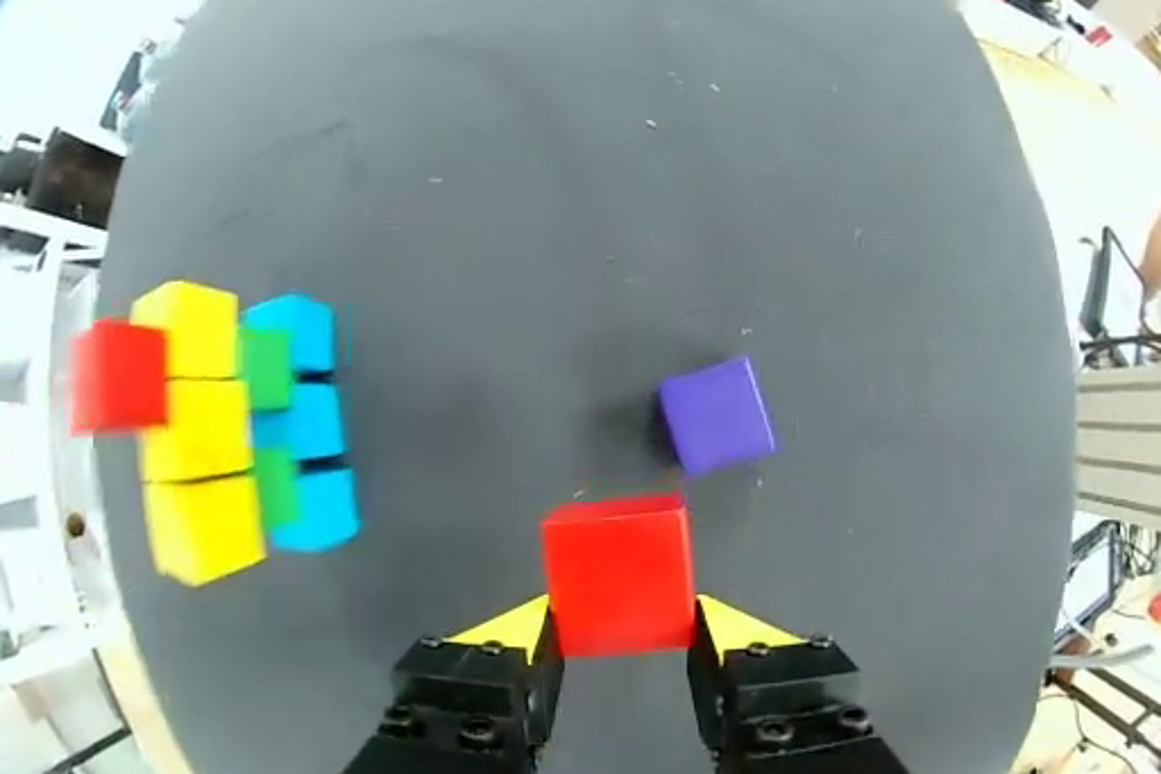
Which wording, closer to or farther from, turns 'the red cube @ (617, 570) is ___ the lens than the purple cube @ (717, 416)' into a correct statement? closer to
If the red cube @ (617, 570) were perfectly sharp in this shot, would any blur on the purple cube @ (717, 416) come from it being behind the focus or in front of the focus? behind the focus
